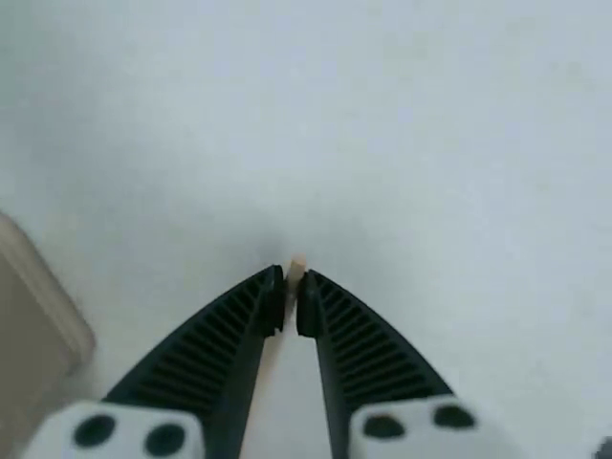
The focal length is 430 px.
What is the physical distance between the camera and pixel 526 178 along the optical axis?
0.384 feet

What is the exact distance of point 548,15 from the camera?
0.320 feet

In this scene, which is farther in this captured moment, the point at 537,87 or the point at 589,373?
the point at 589,373

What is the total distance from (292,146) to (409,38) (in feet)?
0.12

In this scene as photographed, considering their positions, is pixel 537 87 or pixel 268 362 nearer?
pixel 537 87

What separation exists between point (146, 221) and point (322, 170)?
0.176 ft

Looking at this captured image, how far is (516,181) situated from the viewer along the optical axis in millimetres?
117

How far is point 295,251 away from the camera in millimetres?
131

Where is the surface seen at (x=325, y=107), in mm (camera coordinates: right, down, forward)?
(6, -29, 109)

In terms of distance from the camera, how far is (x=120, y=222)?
12.7cm

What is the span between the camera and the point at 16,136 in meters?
0.12

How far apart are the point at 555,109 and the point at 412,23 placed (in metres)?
0.04

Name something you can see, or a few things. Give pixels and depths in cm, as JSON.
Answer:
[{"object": "basket", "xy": [33, 316], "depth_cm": 13.4}]

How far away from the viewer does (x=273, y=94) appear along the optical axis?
108 mm

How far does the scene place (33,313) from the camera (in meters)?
0.13

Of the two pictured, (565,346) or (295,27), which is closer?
(295,27)

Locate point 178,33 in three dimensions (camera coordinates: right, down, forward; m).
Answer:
(-0.028, -0.044, 0.102)

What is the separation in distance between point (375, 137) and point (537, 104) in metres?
0.04
